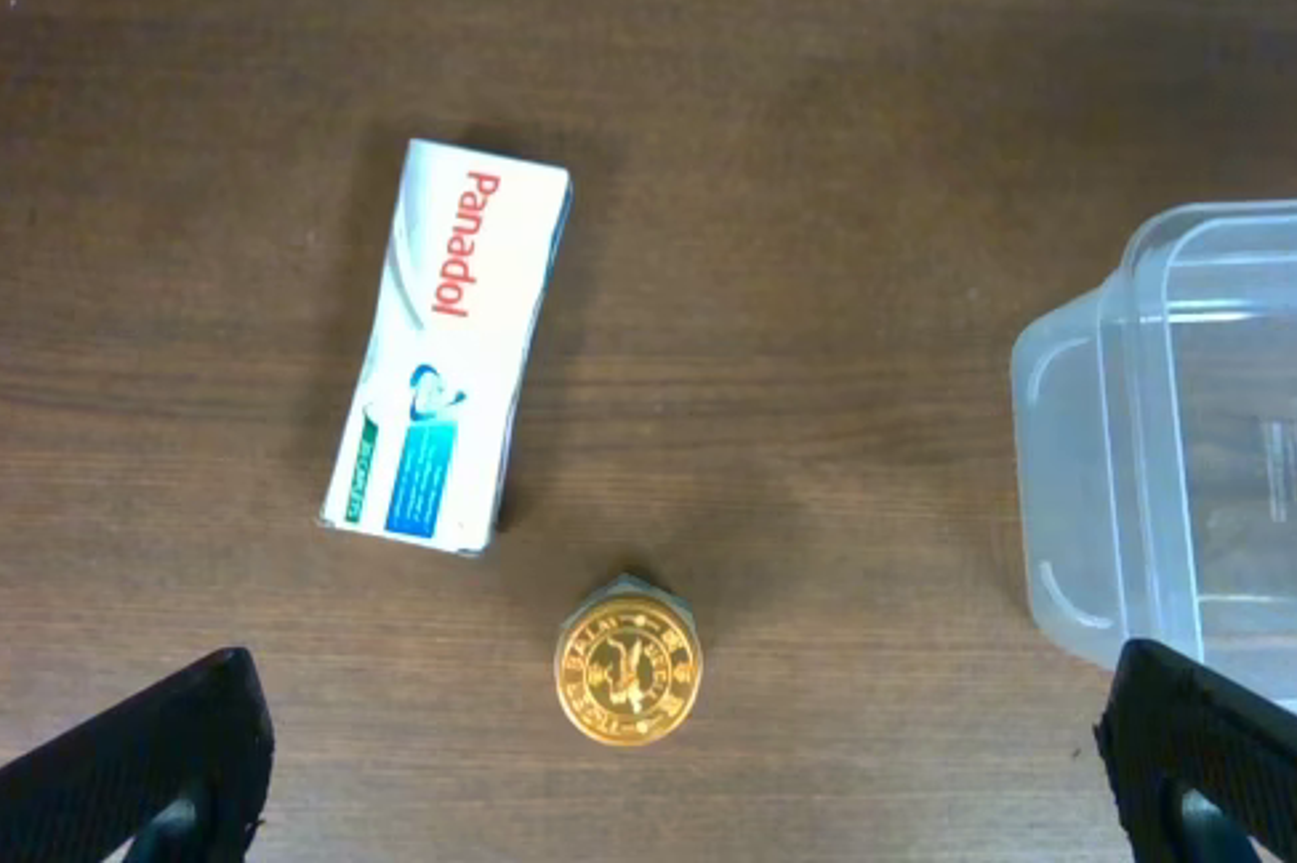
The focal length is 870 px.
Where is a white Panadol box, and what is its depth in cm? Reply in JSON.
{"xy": [483, 201], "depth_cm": 26.8}
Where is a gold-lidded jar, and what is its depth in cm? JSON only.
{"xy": [629, 659], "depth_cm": 22.9}
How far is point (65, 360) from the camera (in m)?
0.282
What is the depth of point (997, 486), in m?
0.297
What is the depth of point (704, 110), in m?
0.308
